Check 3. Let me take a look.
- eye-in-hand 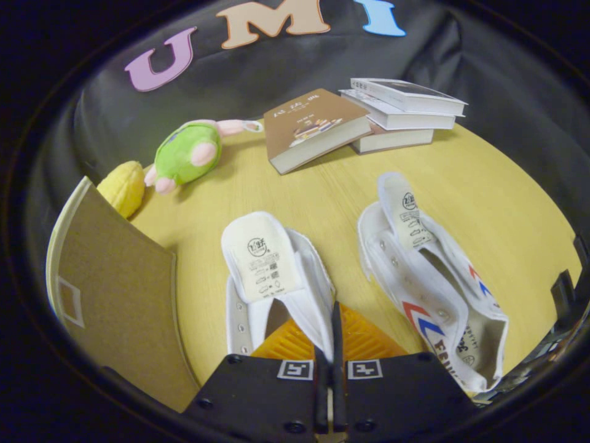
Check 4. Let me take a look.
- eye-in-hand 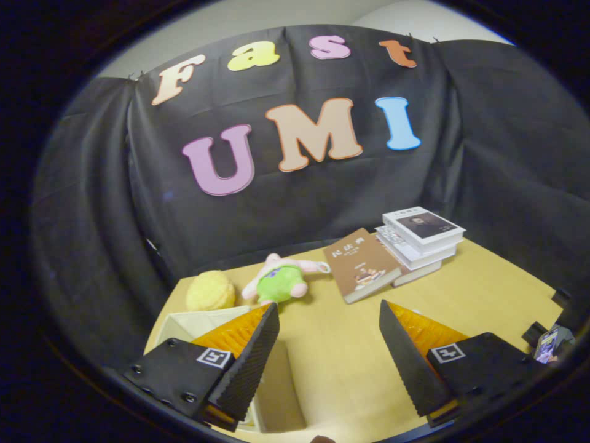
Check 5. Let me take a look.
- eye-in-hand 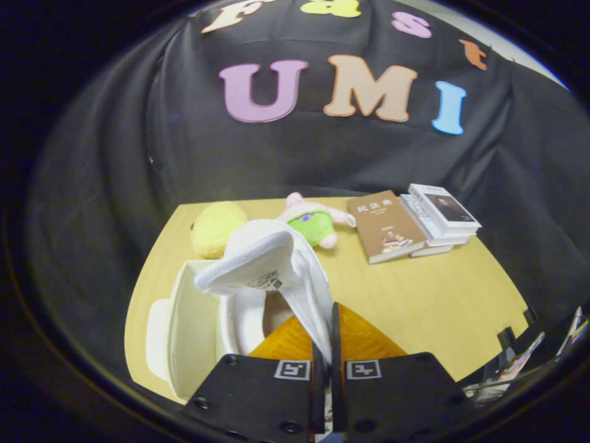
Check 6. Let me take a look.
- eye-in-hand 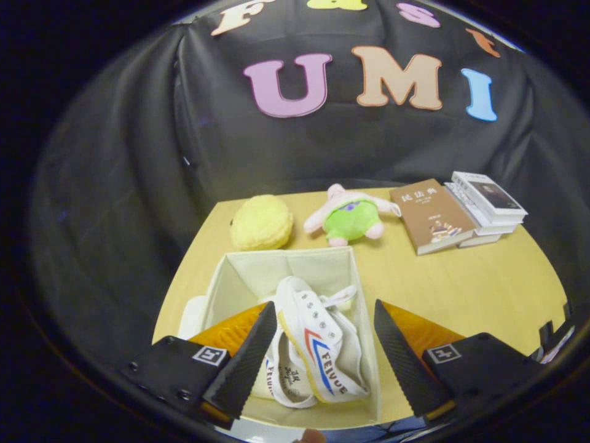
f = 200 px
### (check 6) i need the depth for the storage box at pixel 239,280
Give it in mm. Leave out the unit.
319

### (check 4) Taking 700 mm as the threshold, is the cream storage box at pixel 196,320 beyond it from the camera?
No.

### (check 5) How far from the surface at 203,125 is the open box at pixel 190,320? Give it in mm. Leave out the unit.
753

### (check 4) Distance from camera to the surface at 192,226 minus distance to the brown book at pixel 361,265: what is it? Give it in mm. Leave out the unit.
338

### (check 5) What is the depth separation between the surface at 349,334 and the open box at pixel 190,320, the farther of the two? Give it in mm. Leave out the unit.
173

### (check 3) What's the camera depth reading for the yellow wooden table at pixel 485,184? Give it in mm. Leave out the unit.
227

